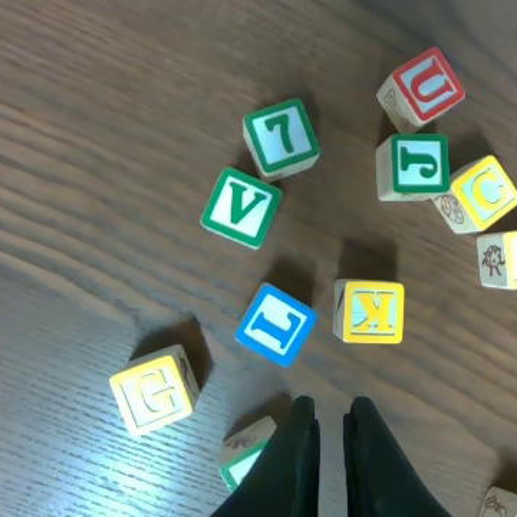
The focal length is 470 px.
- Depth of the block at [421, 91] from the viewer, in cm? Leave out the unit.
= 23.4
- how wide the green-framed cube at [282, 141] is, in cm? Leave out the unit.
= 3.1
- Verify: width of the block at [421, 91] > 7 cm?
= No
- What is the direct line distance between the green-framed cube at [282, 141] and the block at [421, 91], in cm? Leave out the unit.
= 7.5
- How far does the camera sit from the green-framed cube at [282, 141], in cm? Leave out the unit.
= 22.3
